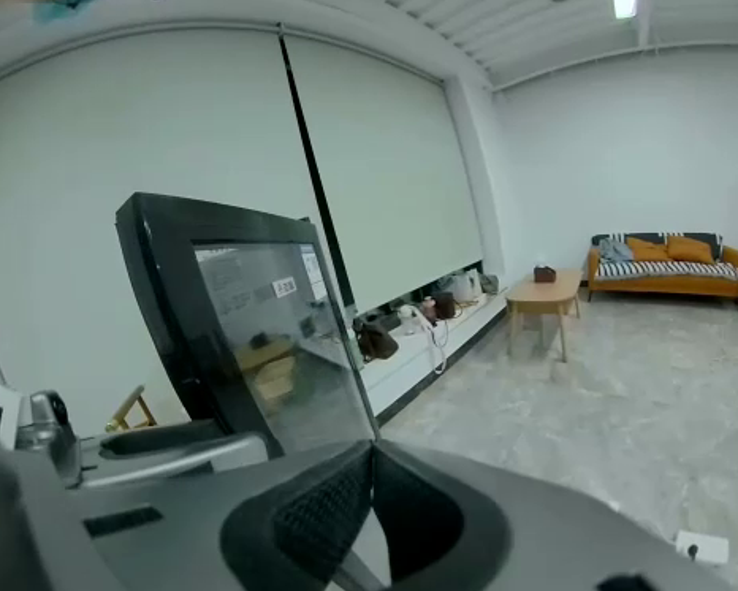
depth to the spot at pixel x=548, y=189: 2.50 metres
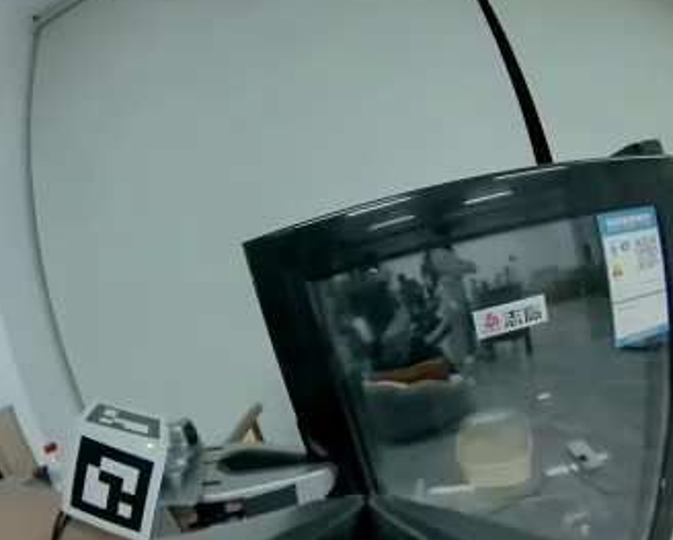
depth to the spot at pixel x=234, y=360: 0.89 metres
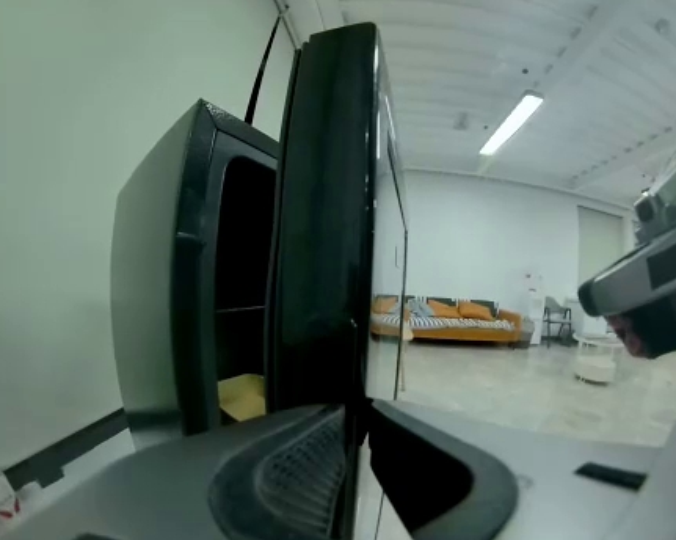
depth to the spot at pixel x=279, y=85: 1.32 metres
